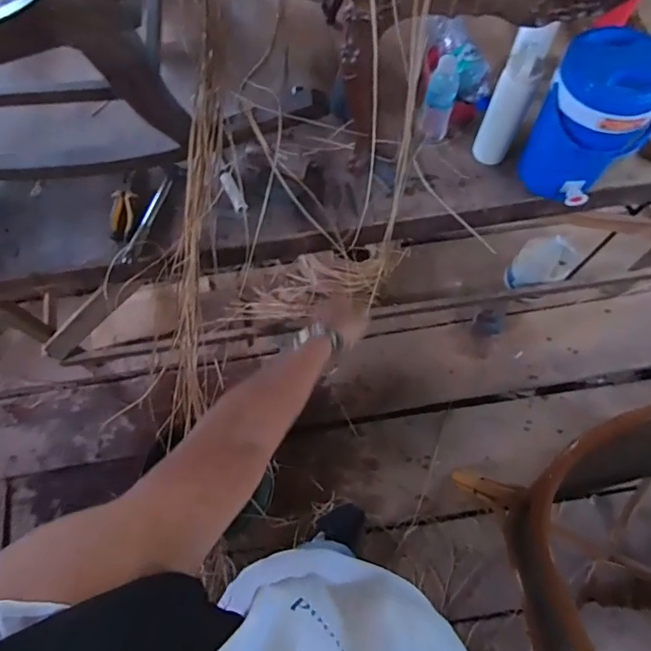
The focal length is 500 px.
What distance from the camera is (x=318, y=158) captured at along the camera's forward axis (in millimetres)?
994

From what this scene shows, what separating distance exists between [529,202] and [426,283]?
627 millimetres

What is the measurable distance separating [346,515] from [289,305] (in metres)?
0.605

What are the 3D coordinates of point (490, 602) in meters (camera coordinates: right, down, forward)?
(0.430, 0.722, 1.302)

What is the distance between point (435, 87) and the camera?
931 mm

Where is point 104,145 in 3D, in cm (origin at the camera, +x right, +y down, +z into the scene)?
(-49.7, -40.4, 112.3)

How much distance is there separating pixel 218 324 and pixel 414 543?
862 mm

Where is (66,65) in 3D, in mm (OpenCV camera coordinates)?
(-568, -571, 1095)

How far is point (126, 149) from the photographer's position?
1153mm

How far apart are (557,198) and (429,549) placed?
3.117 ft

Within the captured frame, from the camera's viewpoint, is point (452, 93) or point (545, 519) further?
point (452, 93)

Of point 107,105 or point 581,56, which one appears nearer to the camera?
point 581,56

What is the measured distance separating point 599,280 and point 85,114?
4.786 ft

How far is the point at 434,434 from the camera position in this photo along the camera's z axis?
4.779 ft

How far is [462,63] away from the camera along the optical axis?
978mm

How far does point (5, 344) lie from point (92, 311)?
0.642 m

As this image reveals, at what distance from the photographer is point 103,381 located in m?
1.547

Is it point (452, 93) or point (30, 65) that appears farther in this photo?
point (30, 65)

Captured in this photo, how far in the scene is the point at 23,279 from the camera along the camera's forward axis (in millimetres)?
925

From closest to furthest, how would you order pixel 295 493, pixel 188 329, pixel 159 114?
pixel 159 114, pixel 188 329, pixel 295 493

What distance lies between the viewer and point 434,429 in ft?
4.792

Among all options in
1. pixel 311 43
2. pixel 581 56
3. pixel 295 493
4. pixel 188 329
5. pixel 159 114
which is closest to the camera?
pixel 581 56

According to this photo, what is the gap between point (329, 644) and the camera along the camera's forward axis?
0.320 meters
